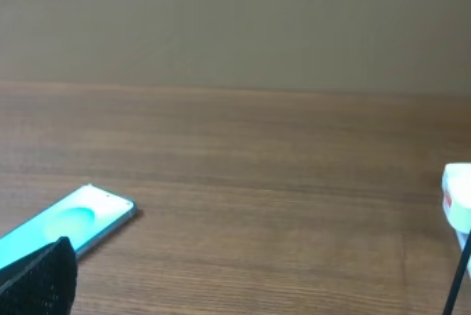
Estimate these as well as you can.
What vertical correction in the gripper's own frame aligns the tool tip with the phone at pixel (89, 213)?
17.0 centimetres down.

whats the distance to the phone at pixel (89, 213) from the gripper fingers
33.2 centimetres.

